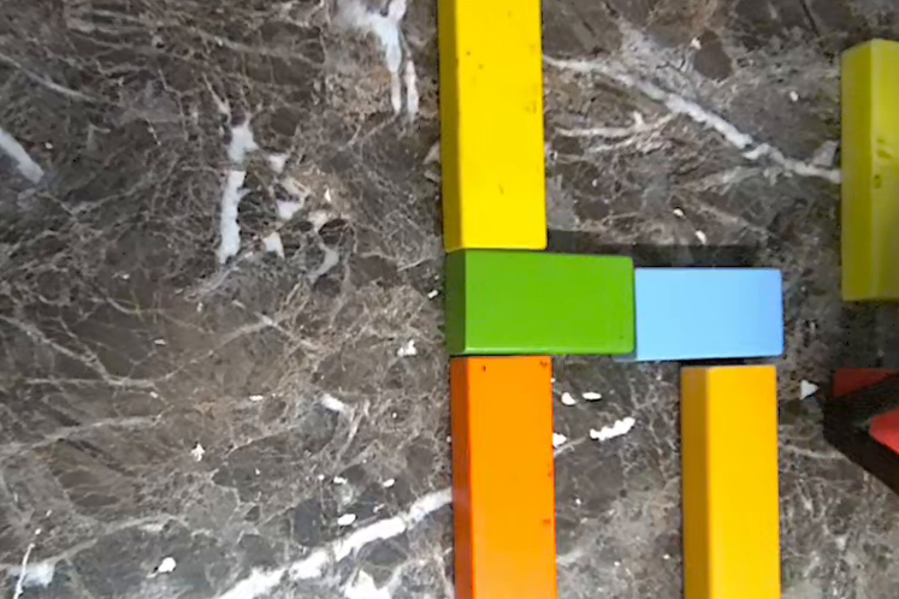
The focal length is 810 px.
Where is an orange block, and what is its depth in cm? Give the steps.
Pixel: (506, 469)
Opposite edges: (454, 513), (555, 510)
Size in the image = sqrt((555 - 454)^2 + (513 - 510)^2) = 101 px
True size: about 3.3 cm
Depth = focal length * true size / size in the image = 810 * 3.3 / 101 = 26.5 cm
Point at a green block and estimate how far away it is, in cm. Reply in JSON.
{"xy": [530, 304], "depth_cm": 25.1}
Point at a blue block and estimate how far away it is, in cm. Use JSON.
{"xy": [705, 309], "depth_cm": 27.1}
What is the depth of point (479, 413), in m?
0.247
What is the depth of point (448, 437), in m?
0.259
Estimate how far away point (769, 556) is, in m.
0.279
